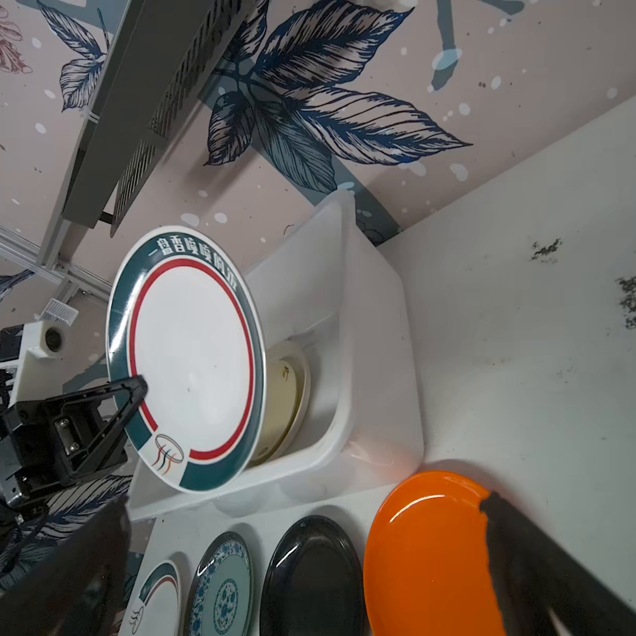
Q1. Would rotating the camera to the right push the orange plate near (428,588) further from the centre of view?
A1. no

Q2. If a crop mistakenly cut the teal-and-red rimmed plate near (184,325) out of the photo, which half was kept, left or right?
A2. right

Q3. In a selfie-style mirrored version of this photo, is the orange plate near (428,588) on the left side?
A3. yes

